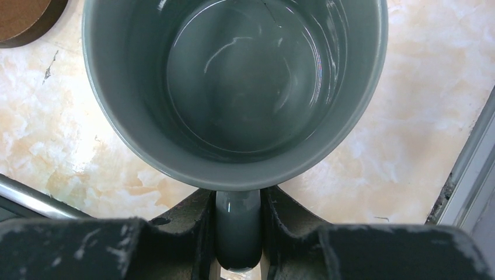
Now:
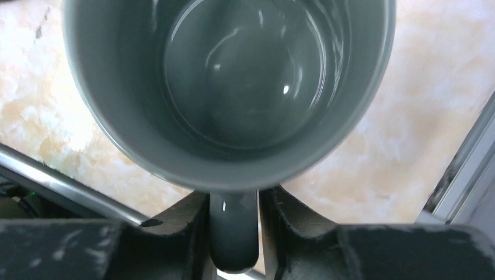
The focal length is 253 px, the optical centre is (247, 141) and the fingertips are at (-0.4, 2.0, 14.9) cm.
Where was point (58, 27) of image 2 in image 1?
[64, 66]
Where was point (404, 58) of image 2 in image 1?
[393, 83]
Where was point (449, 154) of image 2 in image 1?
[443, 174]
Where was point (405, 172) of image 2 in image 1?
[402, 194]
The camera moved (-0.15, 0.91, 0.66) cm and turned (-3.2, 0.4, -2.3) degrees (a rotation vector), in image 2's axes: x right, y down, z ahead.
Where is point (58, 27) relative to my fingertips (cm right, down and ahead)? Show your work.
Match in image 1: (64, 66)
Lens distortion: too large to triangulate
Estimated depth ~ 16.9 cm
Right of the camera ~ -12.9 cm
Down from the camera ~ -7.8 cm
From the fingertips = (right, down, depth) - fingertips = (-12.9, -7.8, 16.9) - (-0.4, 2.0, 14.9) = (-12.5, -9.8, 2.0) cm
If I closed now, would that point be between the fingertips? no
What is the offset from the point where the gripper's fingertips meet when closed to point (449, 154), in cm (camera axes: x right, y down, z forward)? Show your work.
Match in image 1: (443, 174)
Lens distortion: small
With the camera's turn undone = (443, 174) rotated by (3.2, -0.4, 2.3) degrees = (438, 167)
Parallax in y = 167 - 154 = 13 px
Pixels from centre = 167 - 141 = 26 px
Depth = (focal length * move down - pixels from centre * move ahead) / parallax = (253 * 0.91 - 26 * 0.66) / 13 = (230.23 - 17.16) / 13 = 213.07 / 13 = 16.4 cm
Right of the camera ~ 13.3 cm
Down from the camera ~ 0.9 cm
From the fingertips = (right, down, depth) - fingertips = (13.3, 0.9, 16.4) - (-0.4, 2.0, 14.9) = (13.7, -1.1, 1.5) cm
If I closed now, would that point be between the fingertips? no
